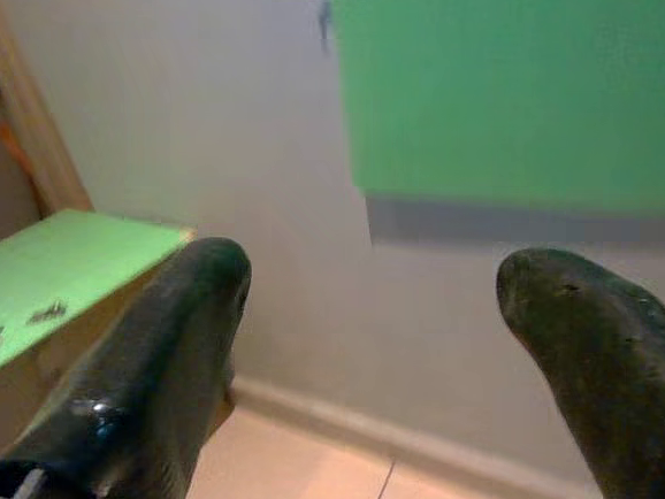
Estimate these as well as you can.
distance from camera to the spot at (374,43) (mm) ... 481
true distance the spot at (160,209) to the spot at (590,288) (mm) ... 874
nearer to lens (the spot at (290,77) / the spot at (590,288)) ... spot at (590,288)
